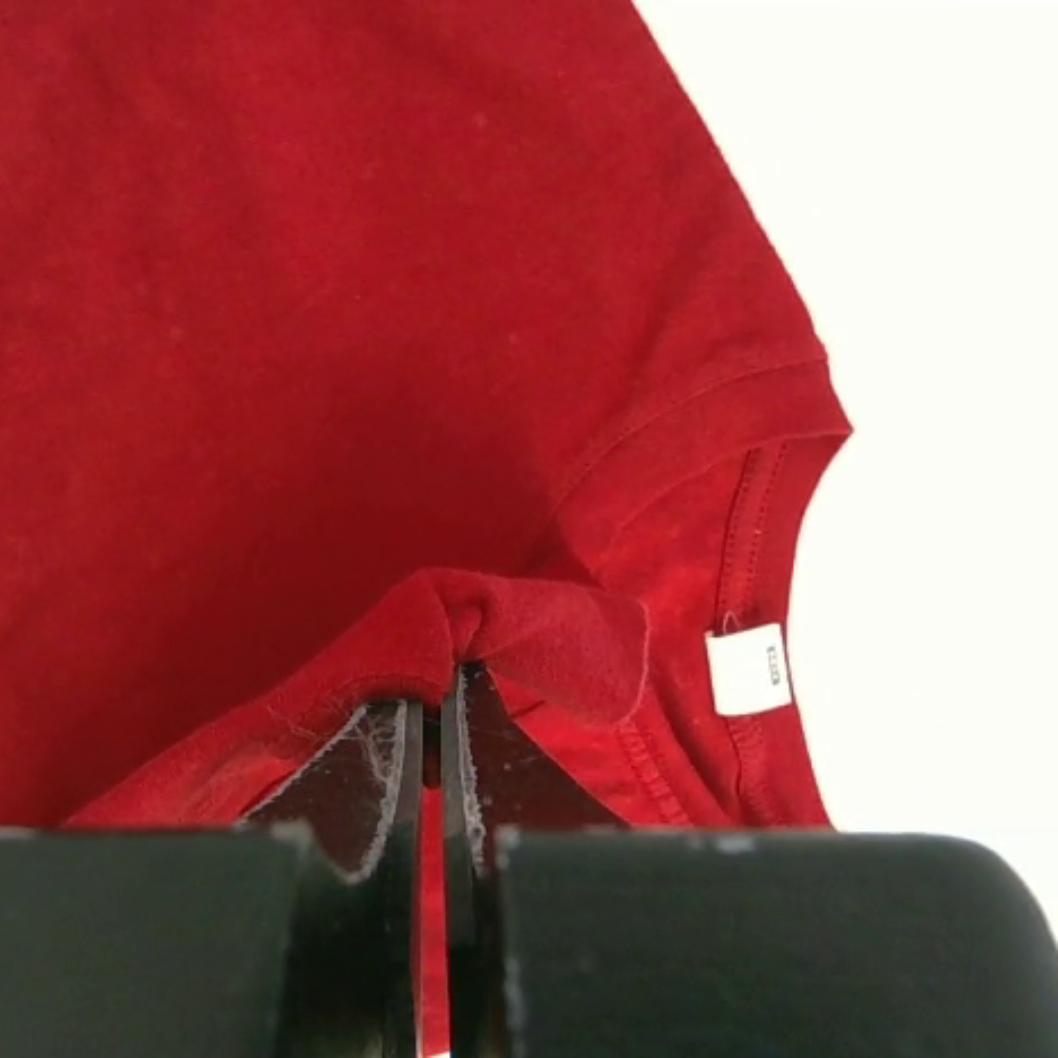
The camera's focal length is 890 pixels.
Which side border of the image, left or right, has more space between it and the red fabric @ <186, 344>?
Right.
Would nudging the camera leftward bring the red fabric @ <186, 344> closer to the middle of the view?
Yes.
